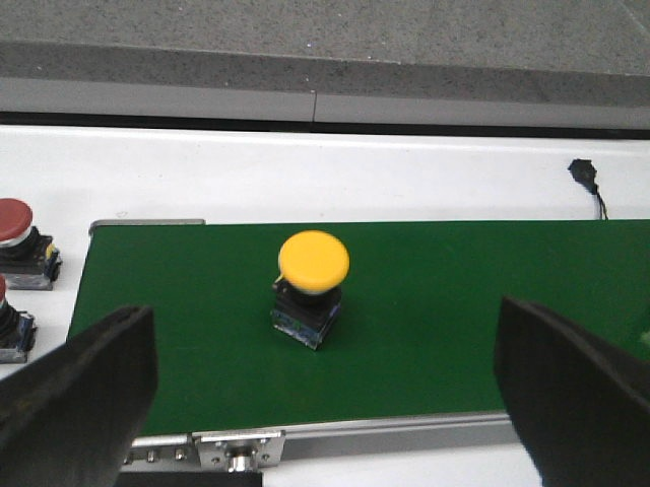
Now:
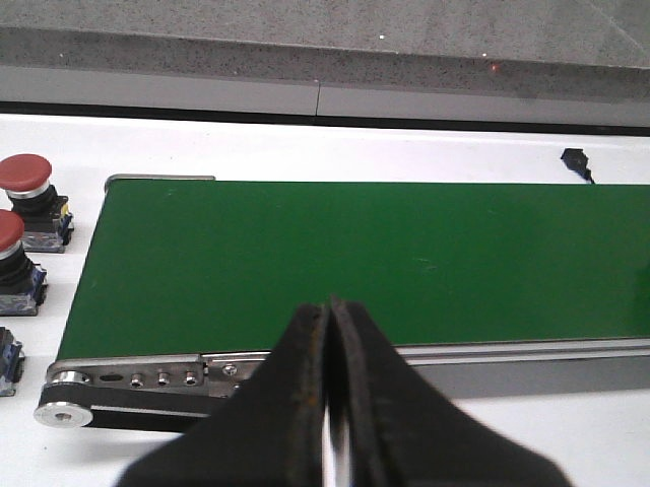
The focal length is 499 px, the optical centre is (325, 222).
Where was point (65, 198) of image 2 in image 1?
[49, 238]
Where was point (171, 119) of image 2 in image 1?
[160, 128]
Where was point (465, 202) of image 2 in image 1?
[464, 245]
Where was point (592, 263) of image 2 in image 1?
[592, 317]
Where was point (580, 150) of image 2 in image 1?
[588, 161]
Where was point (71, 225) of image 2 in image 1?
[59, 259]
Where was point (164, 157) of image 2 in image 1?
[153, 175]
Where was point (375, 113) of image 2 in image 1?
[375, 120]
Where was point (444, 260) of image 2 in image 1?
[439, 317]
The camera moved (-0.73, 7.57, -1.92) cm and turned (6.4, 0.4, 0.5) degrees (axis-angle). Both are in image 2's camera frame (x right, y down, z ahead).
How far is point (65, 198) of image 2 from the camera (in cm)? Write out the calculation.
In image 1: (49, 238)
Lens distortion: small
Corrected for the turn = (49, 238) rotated by (-6.4, -0.4, -0.5) degrees = (42, 297)
Disparity in y = 297 - 198 = 99 px
Pixels from centre = 297 - 222 = 75 px
Depth = (focal length * move down - pixels from centre * move ahead) / disparity = (499 * 7.57 - 75 * (-1.92)) / 99 = (3777.43 - (-144)) / 99 = 3921.43 / 99 = 39.6 cm
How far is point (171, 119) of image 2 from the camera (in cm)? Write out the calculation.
In image 1: (160, 128)
Lens distortion: small
Corrected for the turn = (160, 128) rotated by (-6.4, -0.4, -0.5) degrees = (158, 186)
Disparity in y = 186 - 119 = 67 px
Pixels from centre = 186 - 222 = -36 px
Depth = (focal length * move down - pixels from centre * move ahead) / disparity = (499 * 7.57 - (-36) * (-1.92)) / 67 = (3777.43 - 69.12) / 67 = 3708.31 / 67 = 55.3 cm
